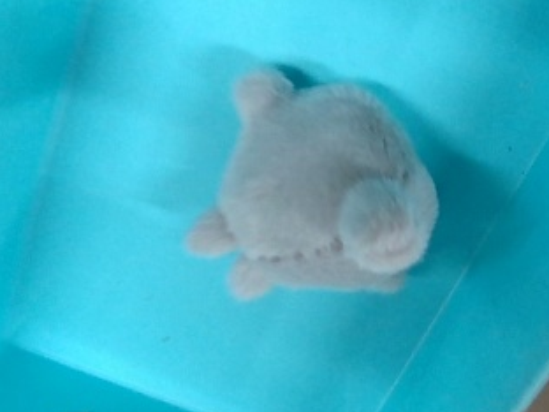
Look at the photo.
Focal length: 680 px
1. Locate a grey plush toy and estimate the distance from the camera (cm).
x=317, y=208, 27.1 cm
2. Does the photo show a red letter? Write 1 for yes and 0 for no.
0
